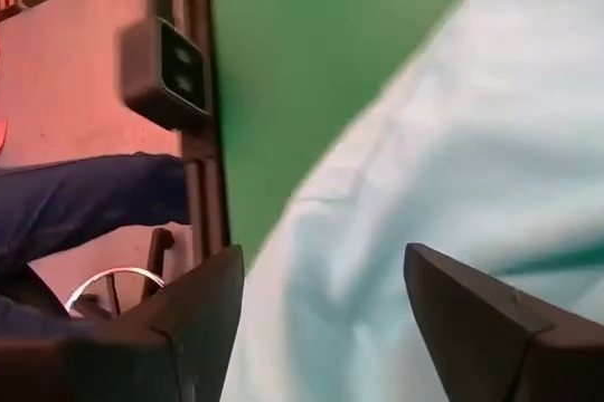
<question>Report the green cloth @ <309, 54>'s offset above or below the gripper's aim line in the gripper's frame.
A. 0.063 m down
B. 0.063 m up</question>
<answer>B</answer>
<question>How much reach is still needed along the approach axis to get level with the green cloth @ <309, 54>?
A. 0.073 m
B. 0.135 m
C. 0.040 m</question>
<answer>B</answer>
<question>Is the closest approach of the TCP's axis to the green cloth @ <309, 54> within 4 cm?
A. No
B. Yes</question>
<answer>A</answer>
